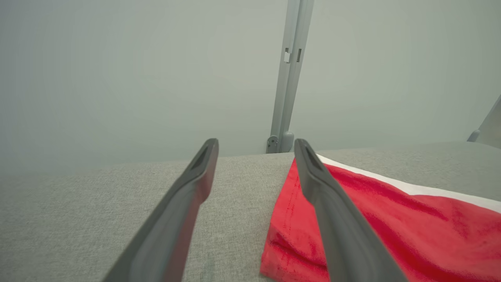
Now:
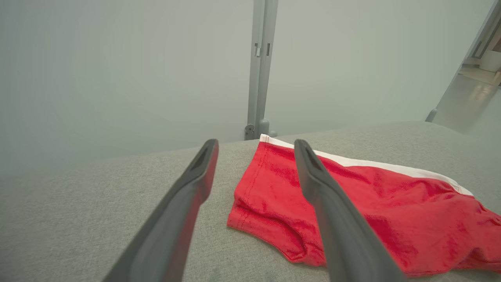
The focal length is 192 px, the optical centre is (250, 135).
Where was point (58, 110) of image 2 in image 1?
[75, 109]
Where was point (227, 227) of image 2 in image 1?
[261, 274]
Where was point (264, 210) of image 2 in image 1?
[313, 255]
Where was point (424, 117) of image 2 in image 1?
[466, 138]
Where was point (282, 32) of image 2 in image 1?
[315, 37]
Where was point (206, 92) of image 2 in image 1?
[229, 98]
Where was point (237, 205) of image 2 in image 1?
[273, 242]
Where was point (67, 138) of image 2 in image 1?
[82, 139]
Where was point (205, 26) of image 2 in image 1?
[233, 28]
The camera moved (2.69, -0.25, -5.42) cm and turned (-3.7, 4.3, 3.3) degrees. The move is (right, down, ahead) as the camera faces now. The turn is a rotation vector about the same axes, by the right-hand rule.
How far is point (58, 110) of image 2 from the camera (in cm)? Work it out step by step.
Match in image 1: (75, 109)
Lens distortion: too large to triangulate
Depth by eye ≈ 47.9 cm
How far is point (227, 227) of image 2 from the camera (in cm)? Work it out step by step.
Match in image 1: (261, 274)
Lens distortion: small
Without the rotation = (261, 274) rotated by (3.7, -4.3, -3.3) degrees = (254, 255)
Parallax in y = 255 - 227 = 28 px
Pixels from centre = 255 - 135 = 120 px
Depth = (focal length × move down - pixels from centre × move ahead) / parallax = (192 × (-0.25) - 120 × (-5.42)) / 28 = (-48 - (-650.4)) / 28 = 602.4 / 28 = 21.5 cm
